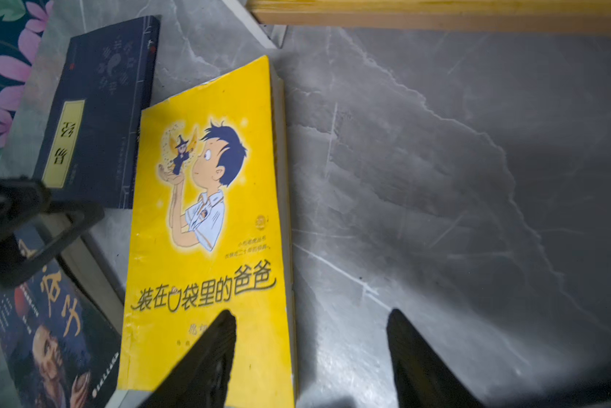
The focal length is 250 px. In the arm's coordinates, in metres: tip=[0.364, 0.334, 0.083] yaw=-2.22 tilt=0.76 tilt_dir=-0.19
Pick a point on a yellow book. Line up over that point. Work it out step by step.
Yellow book: pixel (210, 262)
Going straight down, the gripper lands at: (346, 287)
Gap right in the image ≈ -0.094 m
Gap up in the image ≈ 0.013 m
Image right, in the arm's axes = (cos(yaw), sin(yaw)) = (cos(-2.22), sin(-2.22)) = (-0.605, -0.797)
Image up, in the arm's axes = (-sin(yaw), cos(yaw)) = (0.797, -0.605)
Move = gap right · image right + gap up · image up = -0.094 · (-0.605, -0.797) + 0.013 · (0.797, -0.605) = (0.067, 0.067) m
New position = tip + move = (0.364, 0.334) + (0.067, 0.067) = (0.431, 0.401) m
Length of the move = √(0.067² + 0.067²) = 0.095 m
Lined up already (within 0.02 m)? 0.095 ≥ 0.02, so no
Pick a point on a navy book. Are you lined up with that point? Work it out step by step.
Navy book: pixel (86, 163)
Going straight down, the gripper lands at: (346, 287)
Gap right in the image ≈ -0.261 m
Gap up in the image ≈ 0.099 m
Image right, in the arm's axes = (cos(yaw), sin(yaw)) = (cos(-2.22), sin(-2.22)) = (-0.605, -0.797)
Image up, in the arm's axes = (-sin(yaw), cos(yaw)) = (0.797, -0.605)
Move = gap right · image right + gap up · image up = -0.261 · (-0.605, -0.797) + 0.099 · (0.797, -0.605) = (0.237, 0.148) m
New position = tip + move = (0.364, 0.334) + (0.237, 0.148) = (0.601, 0.482) m
Length of the move = √(0.237² + 0.148²) = 0.279 m
Lined up (within 0.02 m)? 0.279 ≥ 0.02, so no
